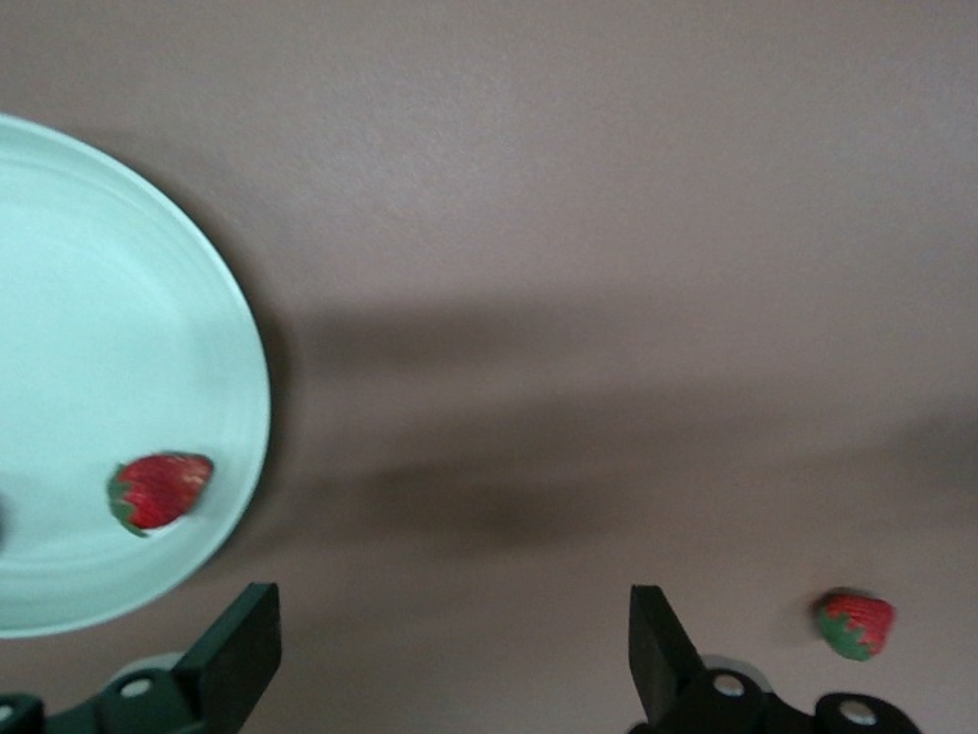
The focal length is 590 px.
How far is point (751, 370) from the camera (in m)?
0.28
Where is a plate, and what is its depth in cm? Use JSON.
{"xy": [107, 337], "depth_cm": 23.7}
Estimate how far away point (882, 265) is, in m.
0.28
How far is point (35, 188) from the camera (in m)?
0.22
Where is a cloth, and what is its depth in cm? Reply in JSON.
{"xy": [612, 306], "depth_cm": 26.8}
